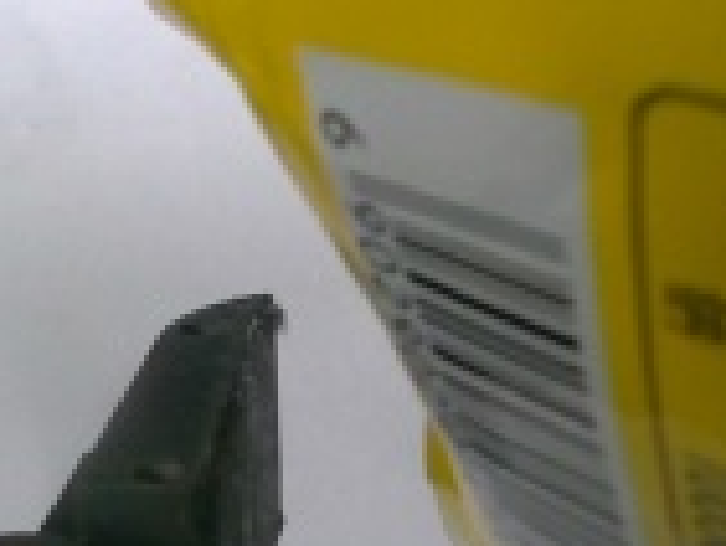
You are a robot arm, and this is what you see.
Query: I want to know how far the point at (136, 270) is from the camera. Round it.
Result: 22 cm.
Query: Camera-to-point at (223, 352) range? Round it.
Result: 10 cm.
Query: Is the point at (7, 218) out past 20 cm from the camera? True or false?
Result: True.
